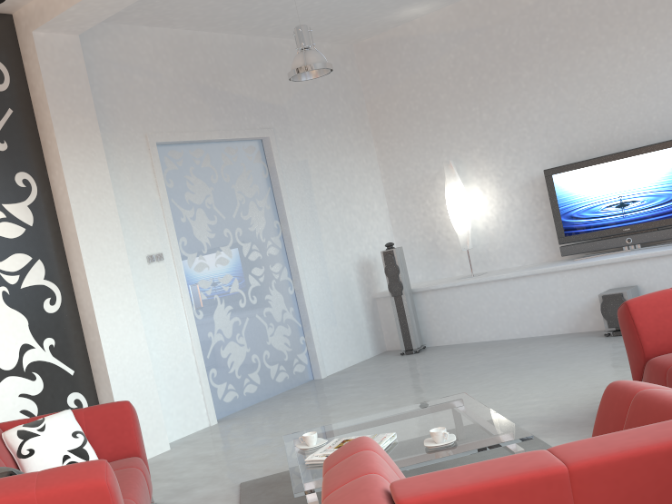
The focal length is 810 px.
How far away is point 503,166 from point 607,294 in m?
2.01

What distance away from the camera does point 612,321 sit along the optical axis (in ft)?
23.0

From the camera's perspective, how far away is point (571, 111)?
7.92 metres

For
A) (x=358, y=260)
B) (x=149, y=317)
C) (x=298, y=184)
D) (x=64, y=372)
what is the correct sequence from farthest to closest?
1. (x=358, y=260)
2. (x=298, y=184)
3. (x=149, y=317)
4. (x=64, y=372)

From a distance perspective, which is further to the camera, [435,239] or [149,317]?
[435,239]

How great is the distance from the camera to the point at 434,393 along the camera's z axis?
6260mm

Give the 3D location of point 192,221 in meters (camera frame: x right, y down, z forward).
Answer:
(-1.29, -0.28, 7.20)

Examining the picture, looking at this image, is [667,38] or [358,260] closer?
[667,38]

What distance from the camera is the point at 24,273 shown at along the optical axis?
578 centimetres

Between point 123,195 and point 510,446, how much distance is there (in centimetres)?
406

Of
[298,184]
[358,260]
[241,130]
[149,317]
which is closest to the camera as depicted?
[149,317]

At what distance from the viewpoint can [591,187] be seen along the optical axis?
7.66m

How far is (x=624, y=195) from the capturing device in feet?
24.6

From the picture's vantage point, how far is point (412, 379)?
7029 millimetres

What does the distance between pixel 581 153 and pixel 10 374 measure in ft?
18.1

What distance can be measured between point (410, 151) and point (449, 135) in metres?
0.54

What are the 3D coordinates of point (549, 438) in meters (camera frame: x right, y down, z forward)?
(1.19, 1.04, 4.49)

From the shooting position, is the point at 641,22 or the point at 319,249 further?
the point at 319,249

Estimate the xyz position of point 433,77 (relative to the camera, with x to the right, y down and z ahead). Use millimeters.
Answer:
(1062, -1898, 8797)

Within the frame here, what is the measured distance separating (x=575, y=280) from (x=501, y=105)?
2030 millimetres

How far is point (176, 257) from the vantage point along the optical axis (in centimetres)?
685

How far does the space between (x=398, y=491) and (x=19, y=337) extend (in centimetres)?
451

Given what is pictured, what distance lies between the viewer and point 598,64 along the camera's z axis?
7.69m
